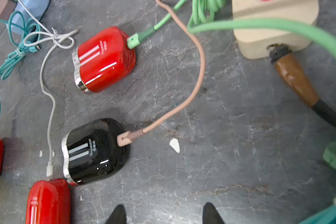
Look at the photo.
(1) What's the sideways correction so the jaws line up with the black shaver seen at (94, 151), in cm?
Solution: left: 6.2
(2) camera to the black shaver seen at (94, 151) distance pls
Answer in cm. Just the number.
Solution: 17.7
